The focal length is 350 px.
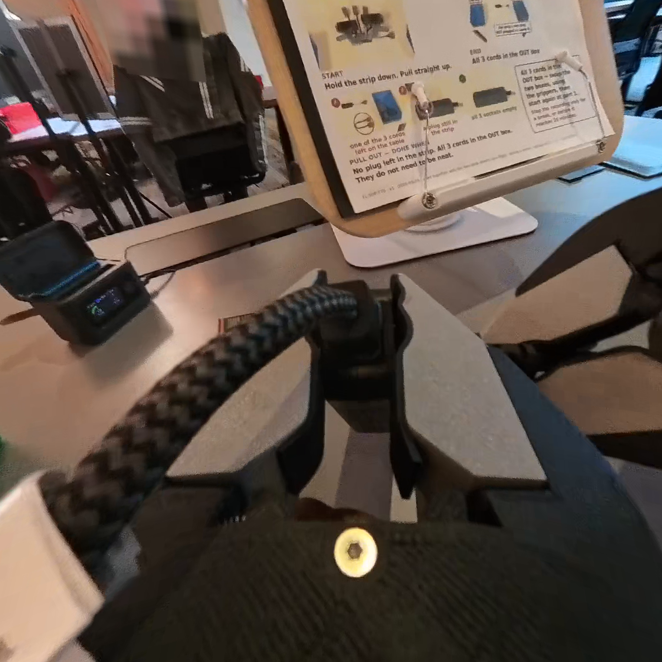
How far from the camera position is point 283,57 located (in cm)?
22.9

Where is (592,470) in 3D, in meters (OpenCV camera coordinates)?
(0.048, 0.026, 0.062)

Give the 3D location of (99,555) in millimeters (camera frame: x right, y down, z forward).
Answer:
(-30, 29, 51)

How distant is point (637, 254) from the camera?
10.9cm

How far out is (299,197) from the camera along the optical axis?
548 millimetres

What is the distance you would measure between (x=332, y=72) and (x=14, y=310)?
0.42 m

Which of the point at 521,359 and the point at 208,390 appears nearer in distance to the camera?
the point at 208,390

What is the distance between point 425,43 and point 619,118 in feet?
0.71

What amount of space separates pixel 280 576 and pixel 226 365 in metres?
0.03

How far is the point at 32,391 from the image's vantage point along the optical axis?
30.7 centimetres

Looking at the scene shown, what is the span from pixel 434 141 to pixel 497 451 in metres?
0.27

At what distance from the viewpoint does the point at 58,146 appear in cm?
152.1

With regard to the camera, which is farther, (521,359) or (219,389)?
(521,359)

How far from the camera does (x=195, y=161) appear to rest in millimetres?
1686

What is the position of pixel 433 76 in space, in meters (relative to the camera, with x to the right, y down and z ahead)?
(0.082, -0.203, 0.257)

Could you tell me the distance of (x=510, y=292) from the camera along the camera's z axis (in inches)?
11.72

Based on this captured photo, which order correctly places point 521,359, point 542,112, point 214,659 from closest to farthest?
point 214,659 → point 521,359 → point 542,112

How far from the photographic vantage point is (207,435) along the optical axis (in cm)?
7.5

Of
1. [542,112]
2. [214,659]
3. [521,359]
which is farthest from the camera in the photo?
[542,112]

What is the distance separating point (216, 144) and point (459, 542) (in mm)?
1949

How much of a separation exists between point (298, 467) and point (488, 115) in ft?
1.05

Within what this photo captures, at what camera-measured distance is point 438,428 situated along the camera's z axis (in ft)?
0.24
